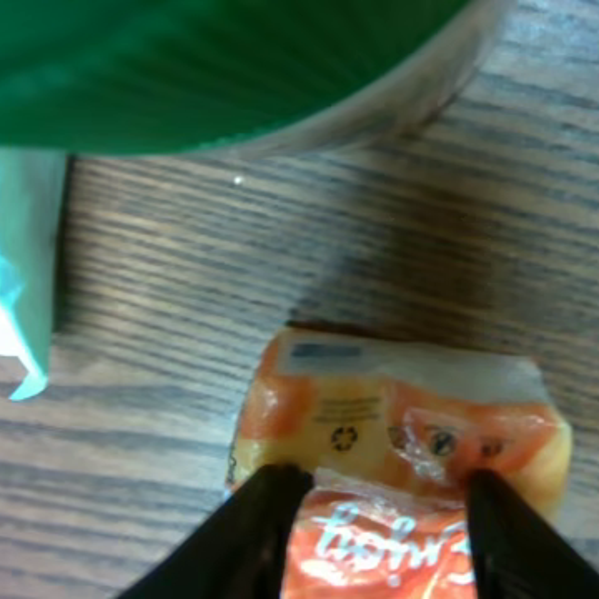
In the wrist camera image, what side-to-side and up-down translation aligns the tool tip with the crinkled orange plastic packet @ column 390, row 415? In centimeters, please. 0.2 cm right, then 1.8 cm up.
